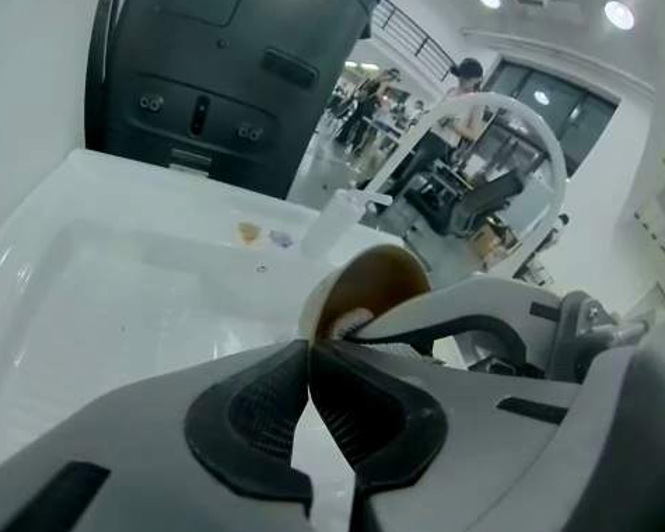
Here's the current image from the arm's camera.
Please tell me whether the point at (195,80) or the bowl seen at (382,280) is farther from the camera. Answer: The point at (195,80) sits farther back.
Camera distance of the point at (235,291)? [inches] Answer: It's about 13 inches away.
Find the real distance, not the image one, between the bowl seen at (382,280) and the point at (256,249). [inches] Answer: roughly 9 inches
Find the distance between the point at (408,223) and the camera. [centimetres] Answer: I'd say 207 centimetres.
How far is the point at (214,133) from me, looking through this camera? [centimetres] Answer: It's about 37 centimetres away.
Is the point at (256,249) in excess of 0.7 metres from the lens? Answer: No
